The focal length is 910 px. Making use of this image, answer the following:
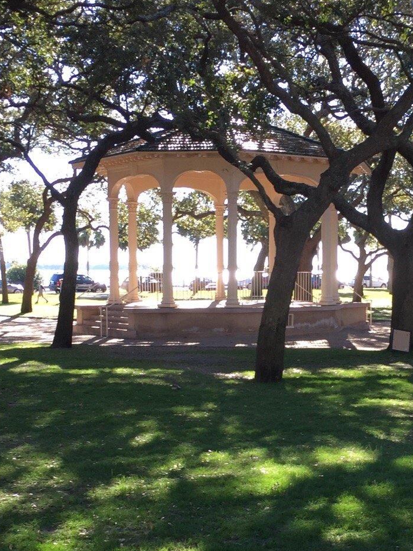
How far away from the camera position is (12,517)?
680 centimetres

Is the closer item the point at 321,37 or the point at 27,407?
the point at 27,407

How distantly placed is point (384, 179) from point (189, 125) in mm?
5197

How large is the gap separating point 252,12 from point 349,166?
118 inches

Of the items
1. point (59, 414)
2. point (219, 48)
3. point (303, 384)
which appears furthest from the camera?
point (219, 48)

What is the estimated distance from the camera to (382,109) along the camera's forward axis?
1642 centimetres

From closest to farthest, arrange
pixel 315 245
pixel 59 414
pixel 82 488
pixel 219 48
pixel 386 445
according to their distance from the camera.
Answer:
pixel 82 488
pixel 386 445
pixel 59 414
pixel 219 48
pixel 315 245

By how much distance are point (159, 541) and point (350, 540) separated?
1310mm

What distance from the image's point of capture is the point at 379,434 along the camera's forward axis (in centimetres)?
973

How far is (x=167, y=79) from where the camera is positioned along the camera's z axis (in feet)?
48.7

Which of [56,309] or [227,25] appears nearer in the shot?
[227,25]

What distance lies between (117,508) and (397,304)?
12.4 metres

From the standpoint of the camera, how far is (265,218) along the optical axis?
35344 mm

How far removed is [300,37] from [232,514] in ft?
36.6

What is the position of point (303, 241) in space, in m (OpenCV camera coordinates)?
(1.54, -0.53, 14.48)

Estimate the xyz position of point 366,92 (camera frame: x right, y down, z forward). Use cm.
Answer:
(317, -360, 1826)

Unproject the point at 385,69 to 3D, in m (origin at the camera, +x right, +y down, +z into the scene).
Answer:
(4.20, -4.79, 21.61)

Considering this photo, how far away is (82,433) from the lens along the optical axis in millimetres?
10044

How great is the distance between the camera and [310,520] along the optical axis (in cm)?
648

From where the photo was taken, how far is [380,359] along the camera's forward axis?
57.3ft

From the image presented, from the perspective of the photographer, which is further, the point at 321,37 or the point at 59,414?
the point at 321,37

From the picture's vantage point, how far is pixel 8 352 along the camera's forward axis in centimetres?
1952

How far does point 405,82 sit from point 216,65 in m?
4.62
